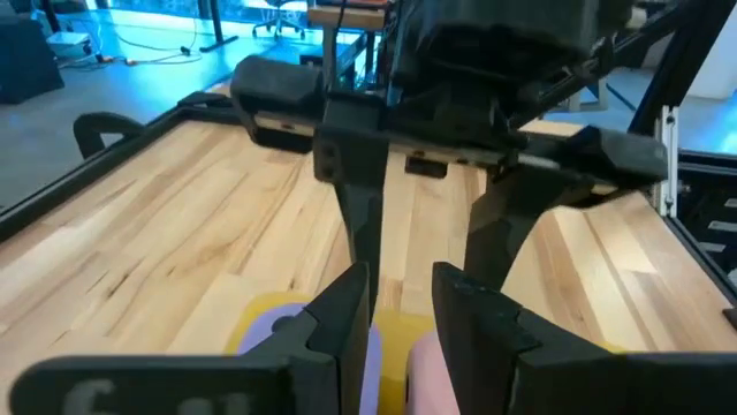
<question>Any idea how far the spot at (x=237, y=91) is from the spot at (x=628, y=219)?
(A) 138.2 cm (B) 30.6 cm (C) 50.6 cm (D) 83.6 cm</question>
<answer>C</answer>
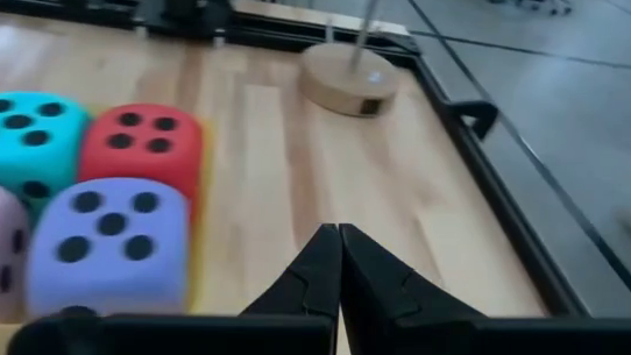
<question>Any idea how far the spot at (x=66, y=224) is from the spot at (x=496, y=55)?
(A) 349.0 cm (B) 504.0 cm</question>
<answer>A</answer>
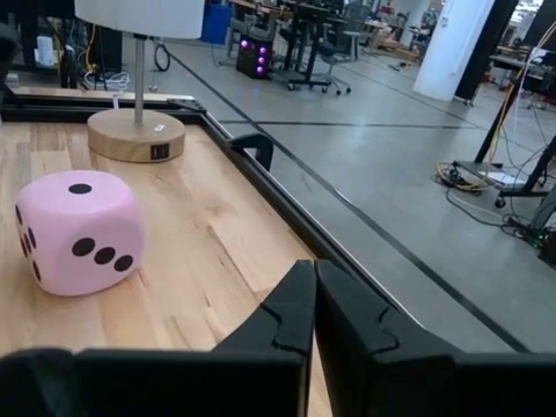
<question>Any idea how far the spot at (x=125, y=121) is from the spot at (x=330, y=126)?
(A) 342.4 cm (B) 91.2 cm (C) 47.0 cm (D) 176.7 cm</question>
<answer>A</answer>
